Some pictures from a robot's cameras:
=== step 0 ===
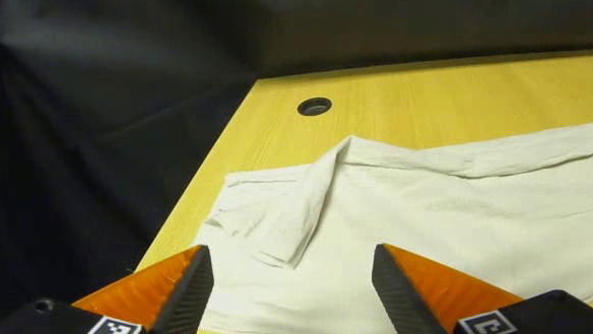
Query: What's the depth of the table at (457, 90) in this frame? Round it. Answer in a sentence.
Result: It's roughly 44 centimeters from the lens.
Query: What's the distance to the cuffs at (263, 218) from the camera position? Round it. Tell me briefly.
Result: Around 30 centimeters.
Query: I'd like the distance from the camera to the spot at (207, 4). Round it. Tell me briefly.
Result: Looks like 43 centimeters.
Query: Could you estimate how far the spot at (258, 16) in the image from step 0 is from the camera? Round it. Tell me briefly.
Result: Maybe 45 centimeters.
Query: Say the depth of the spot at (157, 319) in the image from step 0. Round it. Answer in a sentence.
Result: It's about 9 centimeters away.
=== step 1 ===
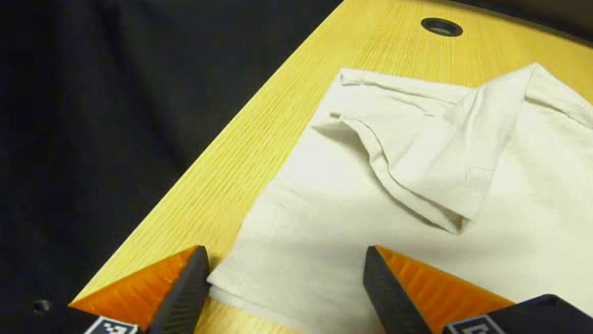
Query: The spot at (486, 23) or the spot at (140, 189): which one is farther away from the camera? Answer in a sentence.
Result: I think the spot at (140, 189).
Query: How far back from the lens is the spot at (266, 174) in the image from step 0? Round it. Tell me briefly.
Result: Somewhere near 37 centimeters.
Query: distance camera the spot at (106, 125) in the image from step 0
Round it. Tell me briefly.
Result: About 57 centimeters.
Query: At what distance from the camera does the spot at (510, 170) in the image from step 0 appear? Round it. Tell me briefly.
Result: 27 centimeters from the camera.
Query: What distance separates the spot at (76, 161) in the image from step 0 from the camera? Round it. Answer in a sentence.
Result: I'd estimate 58 centimeters.
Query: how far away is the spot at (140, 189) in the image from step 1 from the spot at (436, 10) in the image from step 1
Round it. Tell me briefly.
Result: Best guess: 61 centimeters.
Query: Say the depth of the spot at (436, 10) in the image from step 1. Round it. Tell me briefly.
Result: Depth: 39 centimeters.
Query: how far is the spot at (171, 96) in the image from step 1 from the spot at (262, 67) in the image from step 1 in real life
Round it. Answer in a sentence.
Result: They're about 19 centimeters apart.
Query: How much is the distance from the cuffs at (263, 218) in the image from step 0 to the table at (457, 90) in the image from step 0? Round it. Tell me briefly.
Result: roughly 36 centimeters
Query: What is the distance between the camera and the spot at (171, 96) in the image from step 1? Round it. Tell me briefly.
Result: Somewhere near 58 centimeters.
